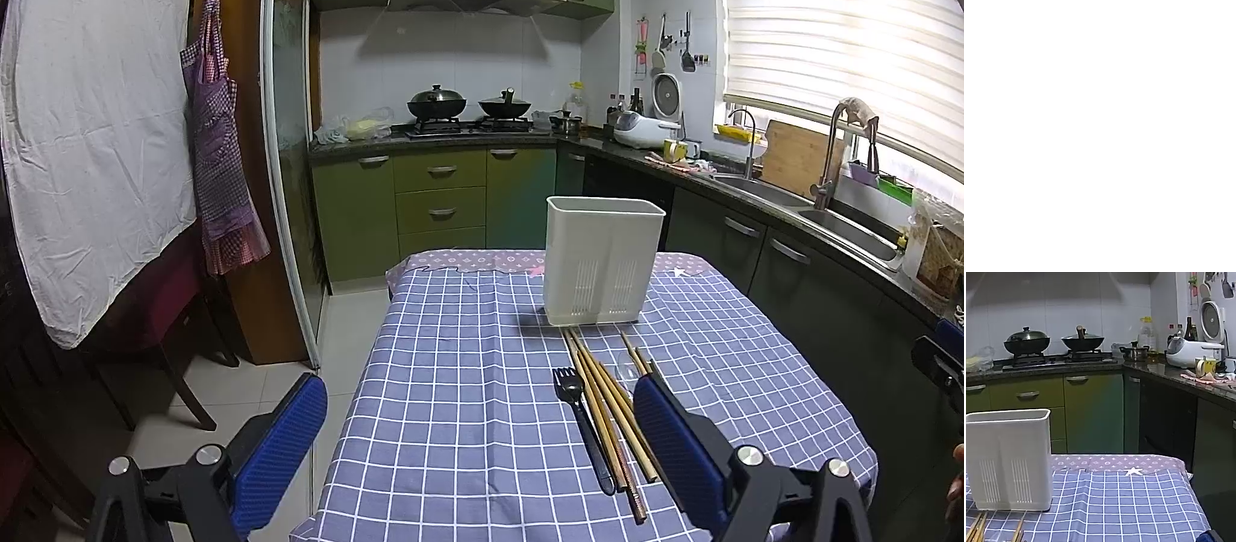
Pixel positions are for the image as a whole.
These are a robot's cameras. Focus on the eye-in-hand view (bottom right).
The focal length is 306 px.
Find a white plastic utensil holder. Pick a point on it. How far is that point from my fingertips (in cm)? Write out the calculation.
Where the fingertips would meet: pixel (1068, 537), depth ≈ 12.9 cm
White plastic utensil holder: pixel (1007, 465), depth ≈ 47.3 cm
Ahead = object depth − fingertip depth = 47.3 − 12.9 = 34.4 cm
Right of the fingertips ≈ -9.2 cm
Down from the fingertips ≈ -1.7 cm
Distance = √(ahead² + right² + down²) = √(34.4² + (-9.2)² + (-1.7)²) = 35.6 cm
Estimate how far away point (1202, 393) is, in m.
1.057
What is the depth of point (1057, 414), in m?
1.983
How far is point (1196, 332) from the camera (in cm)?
182.7
